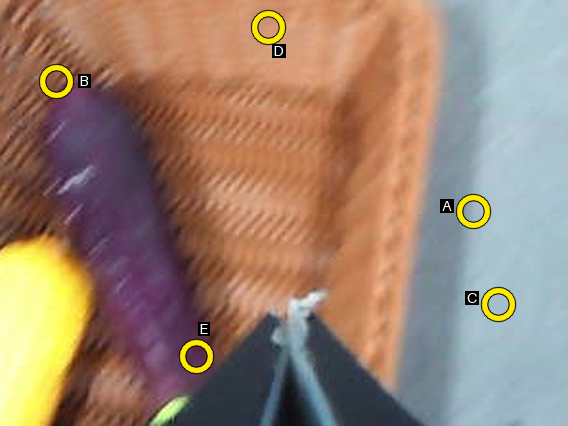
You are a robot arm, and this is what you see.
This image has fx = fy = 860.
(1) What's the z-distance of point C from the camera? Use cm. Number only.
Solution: 36.0
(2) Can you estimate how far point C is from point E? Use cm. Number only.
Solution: 12.7
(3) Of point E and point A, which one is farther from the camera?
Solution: point A
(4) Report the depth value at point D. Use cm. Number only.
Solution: 36.6
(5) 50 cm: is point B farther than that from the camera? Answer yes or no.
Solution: No.
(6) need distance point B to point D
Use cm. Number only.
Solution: 10.0
